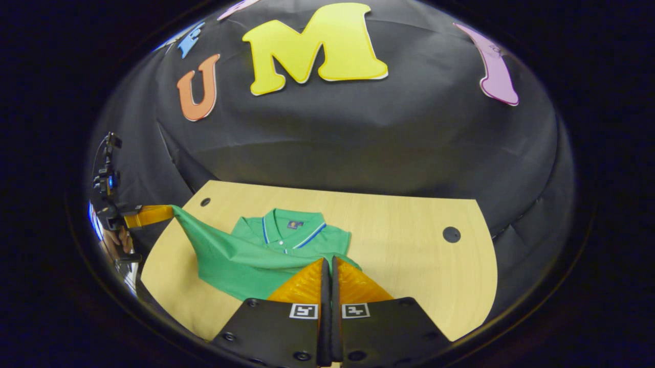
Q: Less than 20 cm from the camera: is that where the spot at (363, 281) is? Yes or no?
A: Yes
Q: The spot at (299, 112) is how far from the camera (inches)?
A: About 14.0 in from the camera.
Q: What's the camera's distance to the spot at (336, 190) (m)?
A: Estimated at 0.512 m.
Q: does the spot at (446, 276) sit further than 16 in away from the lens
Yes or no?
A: No
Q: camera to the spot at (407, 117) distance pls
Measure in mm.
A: Approximately 292 mm.
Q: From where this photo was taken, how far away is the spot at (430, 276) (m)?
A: It's roughly 0.241 m from the lens.
